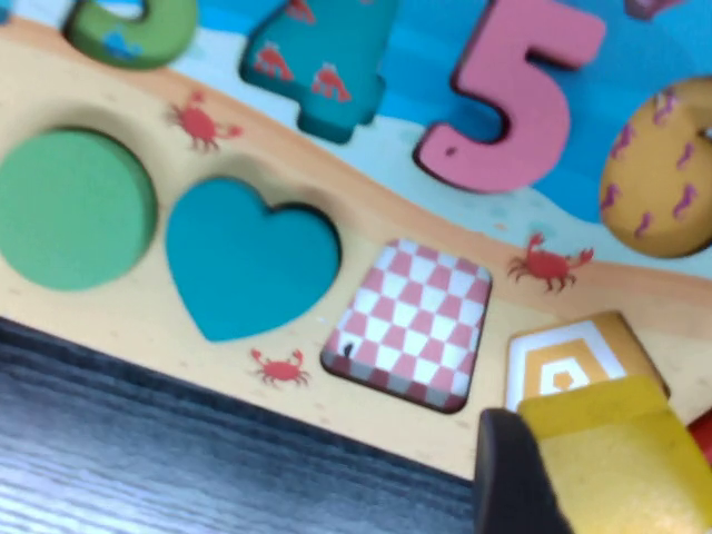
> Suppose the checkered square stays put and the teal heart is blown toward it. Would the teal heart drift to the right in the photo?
Yes
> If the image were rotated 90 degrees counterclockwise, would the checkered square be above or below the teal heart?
Above
